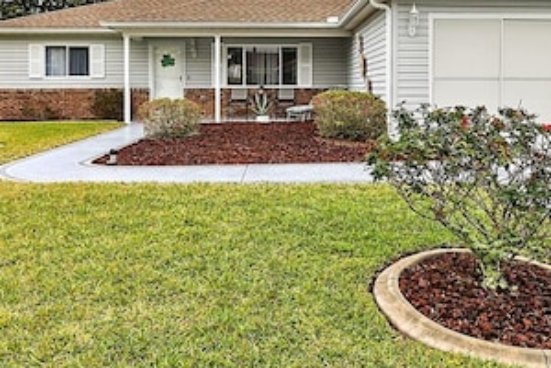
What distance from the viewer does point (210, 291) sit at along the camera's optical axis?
369cm

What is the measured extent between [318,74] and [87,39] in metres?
7.08

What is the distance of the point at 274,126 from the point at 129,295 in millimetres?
10255

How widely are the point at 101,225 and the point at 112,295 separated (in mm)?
1638

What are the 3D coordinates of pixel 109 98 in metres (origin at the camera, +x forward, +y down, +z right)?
(16.85, -2.61, -4.97)

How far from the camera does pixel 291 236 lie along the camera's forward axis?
4.75 meters

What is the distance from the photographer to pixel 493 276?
3.39 metres

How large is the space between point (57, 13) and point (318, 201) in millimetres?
15228

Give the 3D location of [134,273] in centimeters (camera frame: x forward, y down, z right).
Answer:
(402, 59, -96)

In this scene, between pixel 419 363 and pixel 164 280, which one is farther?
pixel 164 280

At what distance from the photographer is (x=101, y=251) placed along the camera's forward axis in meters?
4.51

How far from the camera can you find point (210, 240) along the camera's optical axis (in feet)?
15.4

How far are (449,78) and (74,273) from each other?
7.89 meters

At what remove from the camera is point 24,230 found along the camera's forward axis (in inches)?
200

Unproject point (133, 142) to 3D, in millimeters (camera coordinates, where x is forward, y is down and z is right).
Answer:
(11081, -844, -2772)

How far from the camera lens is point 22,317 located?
3.40 m

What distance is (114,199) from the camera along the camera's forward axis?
6.10 metres

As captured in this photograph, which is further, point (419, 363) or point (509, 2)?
point (509, 2)

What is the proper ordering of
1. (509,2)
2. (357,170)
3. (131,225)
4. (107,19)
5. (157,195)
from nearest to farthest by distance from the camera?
(131,225) → (157,195) → (357,170) → (509,2) → (107,19)

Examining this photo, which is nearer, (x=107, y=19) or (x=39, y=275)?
(x=39, y=275)

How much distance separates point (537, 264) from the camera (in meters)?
3.99

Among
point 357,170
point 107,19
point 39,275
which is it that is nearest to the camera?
point 39,275

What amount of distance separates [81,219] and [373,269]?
284 centimetres
